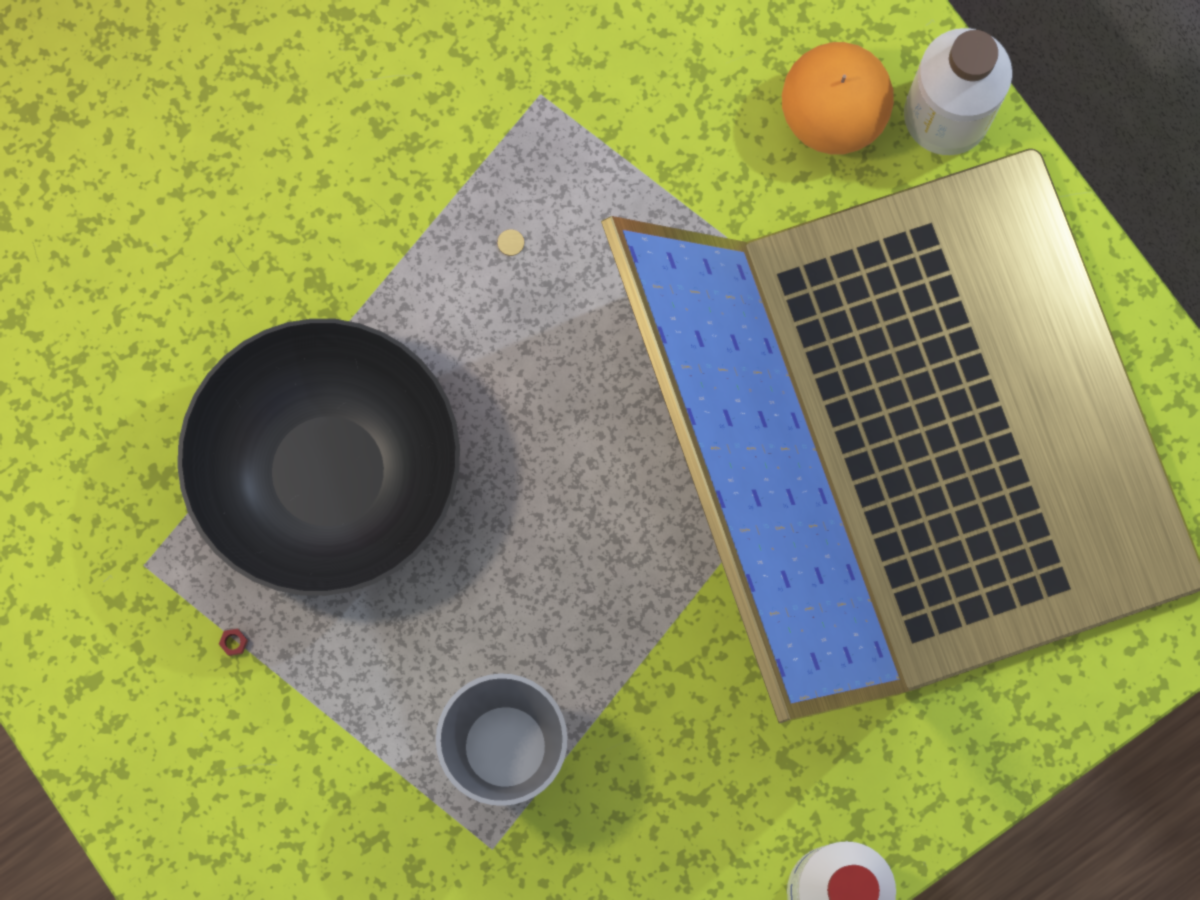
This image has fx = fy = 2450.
How far is it from the cup seen at (x=501, y=739) over to the nut seen at (x=240, y=647)? Give it in m. 0.18
How far is it from the spot at (x=919, y=305) over to the bowl seen at (x=318, y=457)? Give it in m. 0.41
How far is it from the spot at (x=729, y=311) over to the coin seen at (x=510, y=242)? Give it in m. 0.17
How far is it from the spot at (x=249, y=60) over to the spot at (x=263, y=393)? Give it in m. 0.24
How far is it from the spot at (x=211, y=480) over to the spot at (x=1187, y=461)? Give it in m. 0.65
camera to the bowl seen at (x=318, y=457) distance pls
Give it in m. 1.63
does the camera sit more than 4 m from the nut seen at (x=240, y=647) no
Checking: how far is the coin seen at (x=510, y=242) from my camera right now? Give it in m. 1.66
